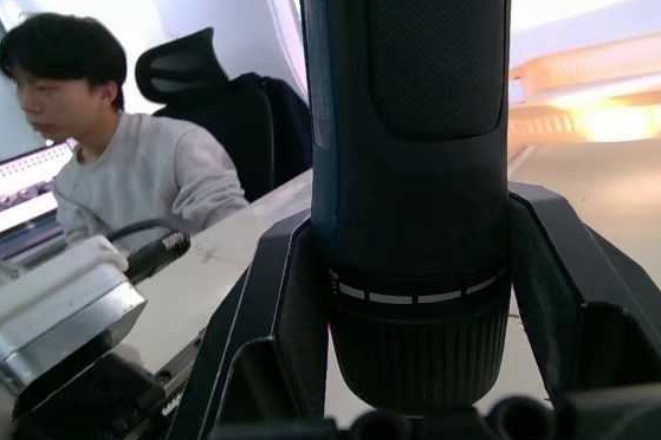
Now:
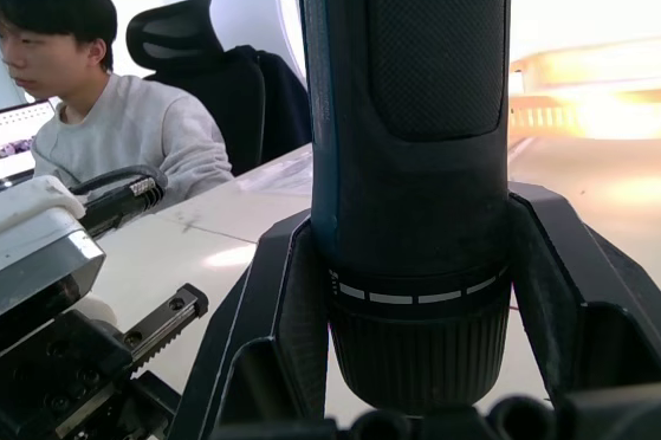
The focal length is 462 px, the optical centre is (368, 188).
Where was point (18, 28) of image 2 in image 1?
[34, 76]
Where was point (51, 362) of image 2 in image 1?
[94, 401]
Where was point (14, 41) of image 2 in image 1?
[31, 89]
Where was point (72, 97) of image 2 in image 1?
[87, 138]
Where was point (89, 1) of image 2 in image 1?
[98, 45]
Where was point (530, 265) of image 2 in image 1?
on the gripper
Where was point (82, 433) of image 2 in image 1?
out of view
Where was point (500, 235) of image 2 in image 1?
on the gripper
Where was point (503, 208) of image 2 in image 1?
on the gripper
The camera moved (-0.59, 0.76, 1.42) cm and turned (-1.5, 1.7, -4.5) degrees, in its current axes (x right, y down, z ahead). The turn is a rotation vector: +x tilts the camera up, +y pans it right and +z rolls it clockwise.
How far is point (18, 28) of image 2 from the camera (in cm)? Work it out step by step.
Same point in image 1: (34, 76)
Lens distortion: too large to triangulate
Estimated depth ≈ 81.0 cm
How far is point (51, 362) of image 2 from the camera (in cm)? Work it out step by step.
Same point in image 1: (94, 401)
Lens distortion: too large to triangulate
Estimated depth ≈ 13.6 cm
